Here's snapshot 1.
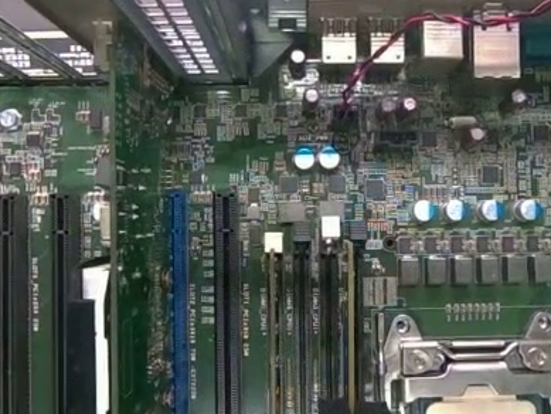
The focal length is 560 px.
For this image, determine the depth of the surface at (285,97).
That's 221 mm.
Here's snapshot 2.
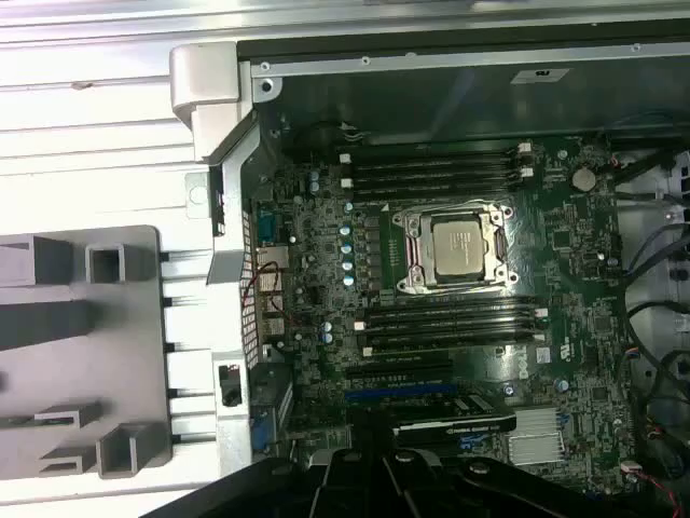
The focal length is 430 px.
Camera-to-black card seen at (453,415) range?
The black card seen at (453,415) sits about 291 mm away.
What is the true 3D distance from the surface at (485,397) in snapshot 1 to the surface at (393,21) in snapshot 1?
Estimated: 145 mm.
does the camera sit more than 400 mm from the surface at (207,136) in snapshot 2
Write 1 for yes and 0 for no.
0
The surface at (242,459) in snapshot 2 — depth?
The surface at (242,459) in snapshot 2 sits about 202 mm away.
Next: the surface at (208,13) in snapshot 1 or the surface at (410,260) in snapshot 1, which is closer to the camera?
It looks like the surface at (208,13) in snapshot 1 is nearer.
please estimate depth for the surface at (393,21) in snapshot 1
Close to 203 mm.
